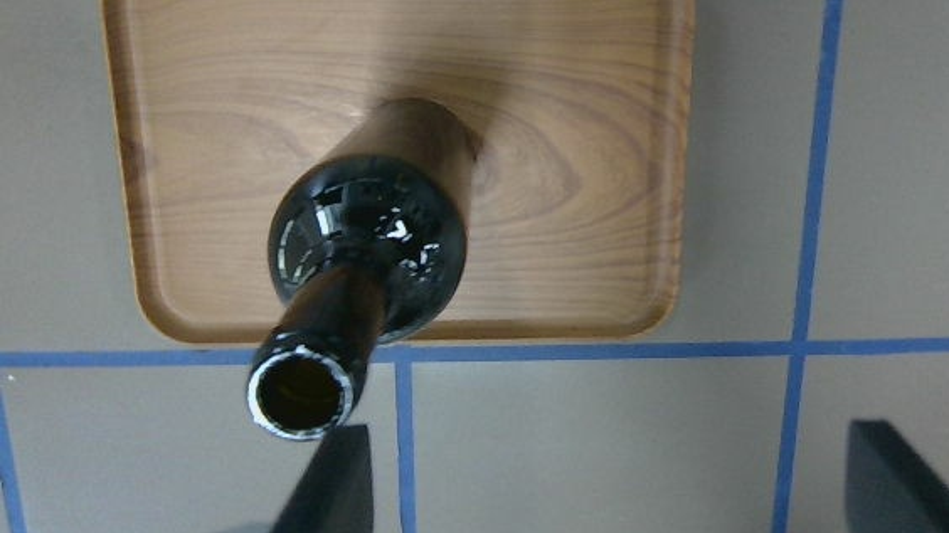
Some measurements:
Query: How much do the fingers need to go left or right to get in line with the tray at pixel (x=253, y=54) in centimeters? Round it. Tell me briefly.
Result: Approximately 17 centimeters to the left.
Query: Move the end effector until it points at the bottle — how far in each direction, sideways and vertical in centimeters? Round it. Answer in a sentence.
Result: Translate 7 centimeters to the left and 2 centimeters up.
Query: Along the gripper's pointing direction, how far is the fingertip plane from the bottle in centimeters? Round it. Tell me briefly.
Result: 11 centimeters or so.
Query: How far away does the tray sit from the point where this was shot in centimeters? Round it. Answer in a sentence.
Result: I'd say 42 centimeters.
Query: How far do you have to raise or lower the gripper, in its own frame, to point straight at the tray in centimeters? Round it. Tell me briefly.
Result: 9 centimeters up.
